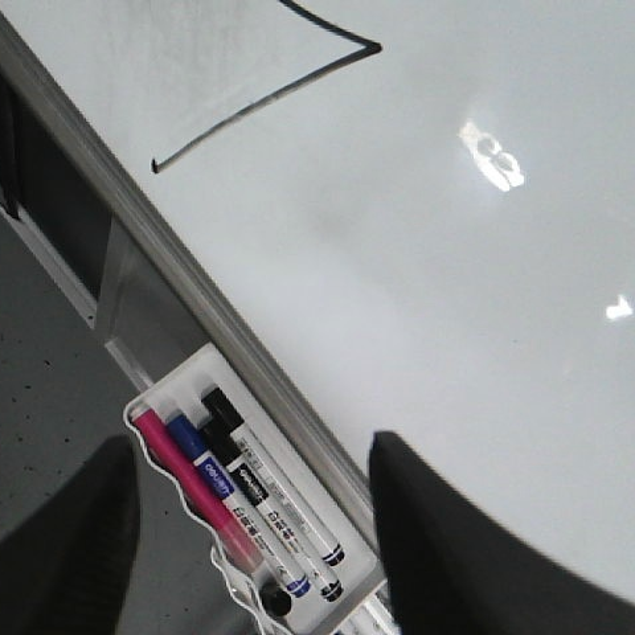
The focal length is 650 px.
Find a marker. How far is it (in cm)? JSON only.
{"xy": [283, 565], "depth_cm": 42.8}
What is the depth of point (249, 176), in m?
0.287
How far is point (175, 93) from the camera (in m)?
0.291
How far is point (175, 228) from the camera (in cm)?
30.8
